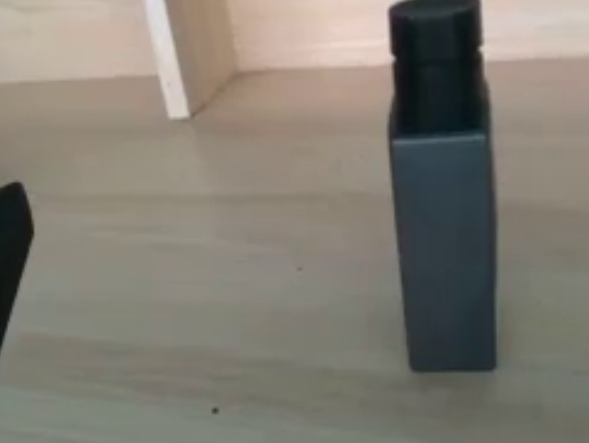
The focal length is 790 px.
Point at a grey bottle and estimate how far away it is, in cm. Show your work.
Location: (444, 220)
Endpoints: (393, 179), (492, 178)
Size in pixels = √((492 - 393)² + (179 - 178)²) = 99 px
True size ≈ 3.2 cm
Depth = focal length · true size / size in pixels = 790 · 3.2 / 99 = 25.5 cm
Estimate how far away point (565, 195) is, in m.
0.405
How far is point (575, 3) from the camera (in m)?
0.542
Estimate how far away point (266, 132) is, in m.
0.542
